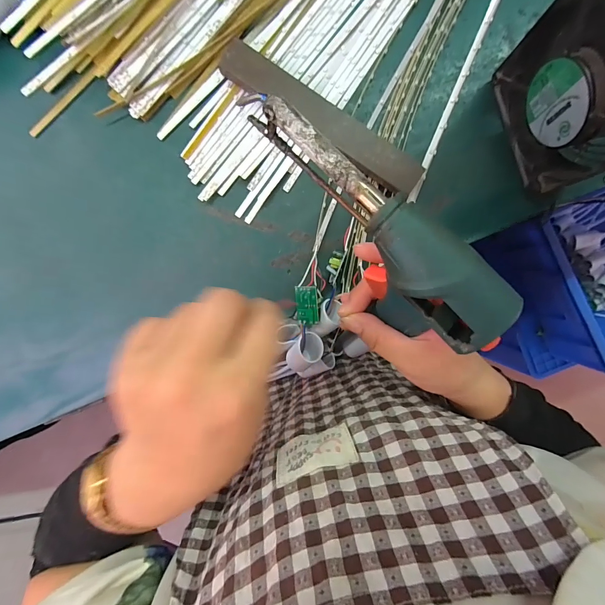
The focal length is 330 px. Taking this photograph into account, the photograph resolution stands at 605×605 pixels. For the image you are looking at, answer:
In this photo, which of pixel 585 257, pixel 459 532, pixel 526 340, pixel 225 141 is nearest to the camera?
pixel 459 532

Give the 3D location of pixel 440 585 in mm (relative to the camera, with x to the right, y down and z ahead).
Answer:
(70, 143, 165)

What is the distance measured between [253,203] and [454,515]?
0.288 metres

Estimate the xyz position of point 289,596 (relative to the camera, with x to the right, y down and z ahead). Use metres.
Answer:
(-0.007, 0.154, 0.172)

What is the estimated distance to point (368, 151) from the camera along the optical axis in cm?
29.3

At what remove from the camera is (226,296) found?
0.165 m

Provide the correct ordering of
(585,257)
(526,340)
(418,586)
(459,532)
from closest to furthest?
(418,586), (459,532), (585,257), (526,340)

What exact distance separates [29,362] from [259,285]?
0.248 metres

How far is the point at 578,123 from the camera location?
0.763ft

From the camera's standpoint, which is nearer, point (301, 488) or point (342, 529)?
point (342, 529)

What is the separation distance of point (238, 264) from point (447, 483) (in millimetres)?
243

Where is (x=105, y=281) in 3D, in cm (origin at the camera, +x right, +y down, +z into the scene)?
(-19.6, -2.1, 33.1)

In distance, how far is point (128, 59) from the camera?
1.009 ft

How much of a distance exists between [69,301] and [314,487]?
0.978ft

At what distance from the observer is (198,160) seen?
1.034ft

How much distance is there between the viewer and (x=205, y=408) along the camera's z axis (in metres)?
0.145

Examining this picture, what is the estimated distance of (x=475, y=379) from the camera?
243mm

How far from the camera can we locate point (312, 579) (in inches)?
6.80

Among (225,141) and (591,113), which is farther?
(225,141)

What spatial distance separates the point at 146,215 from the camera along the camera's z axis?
0.324 meters

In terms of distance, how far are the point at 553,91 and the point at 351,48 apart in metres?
0.172

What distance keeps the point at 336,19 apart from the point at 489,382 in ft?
1.135
